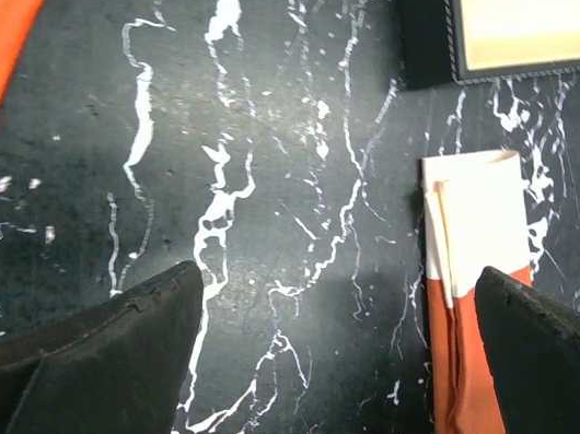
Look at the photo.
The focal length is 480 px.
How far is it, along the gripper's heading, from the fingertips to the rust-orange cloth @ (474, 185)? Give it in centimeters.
13.1 centimeters
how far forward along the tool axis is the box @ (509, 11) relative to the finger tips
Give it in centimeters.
20.8 centimeters
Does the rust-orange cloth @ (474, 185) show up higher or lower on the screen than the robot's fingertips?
Higher
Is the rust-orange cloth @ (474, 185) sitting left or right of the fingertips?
Right
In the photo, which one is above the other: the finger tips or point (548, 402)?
The finger tips
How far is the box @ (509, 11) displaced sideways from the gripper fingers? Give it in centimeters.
Right by 10.6 centimeters
